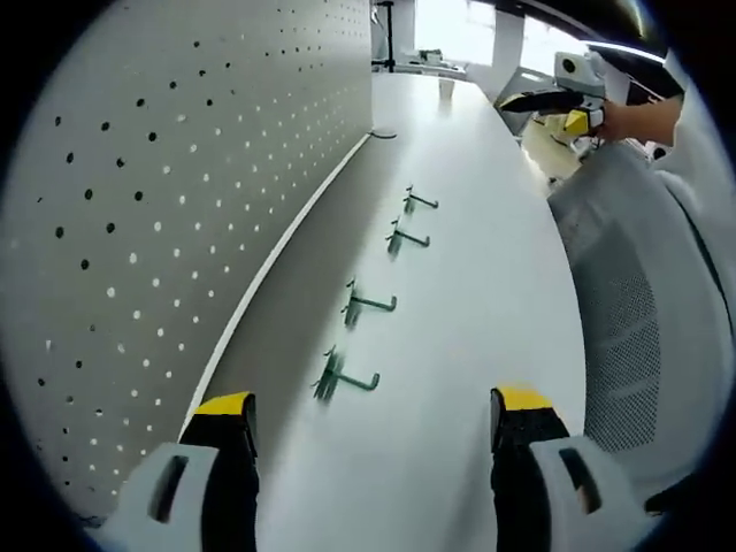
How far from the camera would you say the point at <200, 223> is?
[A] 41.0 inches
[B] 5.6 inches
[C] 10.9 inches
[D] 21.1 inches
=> [B]
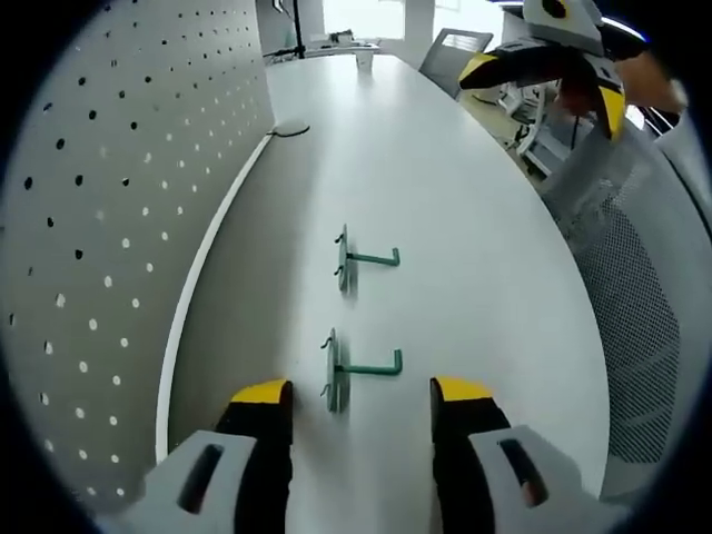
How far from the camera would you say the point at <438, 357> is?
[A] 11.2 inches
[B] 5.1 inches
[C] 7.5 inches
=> [B]
